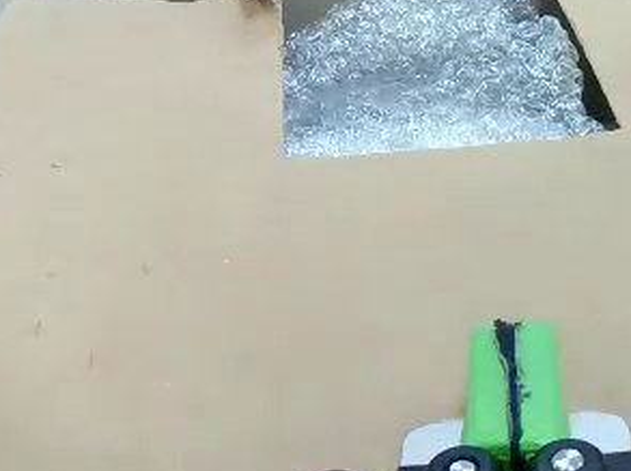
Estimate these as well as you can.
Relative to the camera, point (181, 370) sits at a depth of 178mm.
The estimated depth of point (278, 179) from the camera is 222mm.
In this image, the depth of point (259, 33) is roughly 285mm.
